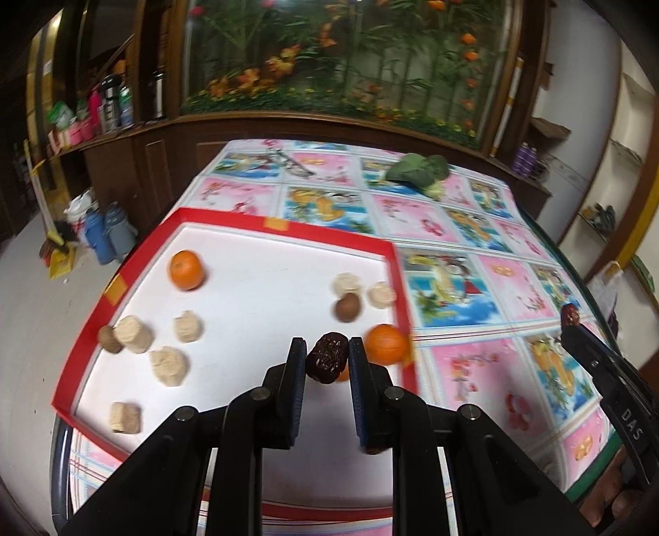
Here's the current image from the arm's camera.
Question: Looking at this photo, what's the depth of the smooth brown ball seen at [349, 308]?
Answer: Its depth is about 204 millimeters.

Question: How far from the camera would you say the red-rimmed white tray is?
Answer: It's about 221 millimeters away.

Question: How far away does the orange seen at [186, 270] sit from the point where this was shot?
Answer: 189 millimeters or so.

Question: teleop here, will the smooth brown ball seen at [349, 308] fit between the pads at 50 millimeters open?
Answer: yes

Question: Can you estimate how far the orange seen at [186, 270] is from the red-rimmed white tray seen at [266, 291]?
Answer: Around 73 millimeters.

